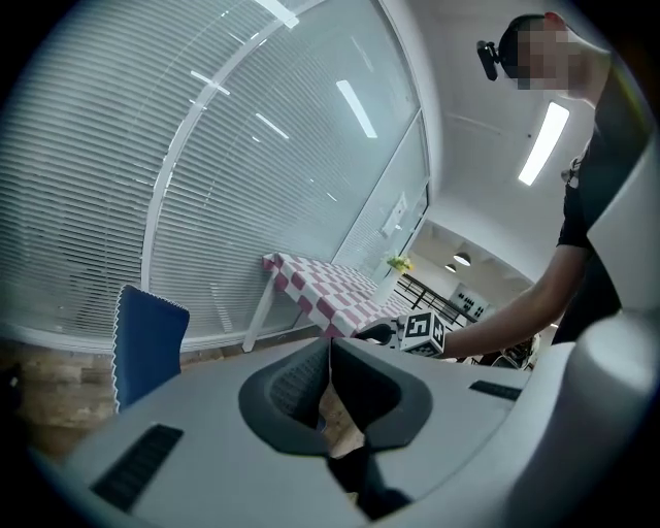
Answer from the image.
<question>ok so the point at <299, 353> and the point at <322, 289>, which one is further away from the camera in this shot</question>
<answer>The point at <322, 289>.</answer>
<question>which of the point at <327, 275> and the point at <461, 195> does the camera see from farther away</question>
<answer>The point at <461, 195>.</answer>
<question>How far is the point at <359, 155> from where the picture was taken?</question>
<answer>About 0.892 meters.</answer>
<question>What's the depth of the point at <366, 258> in this frame?</question>
<answer>About 1.758 meters.</answer>
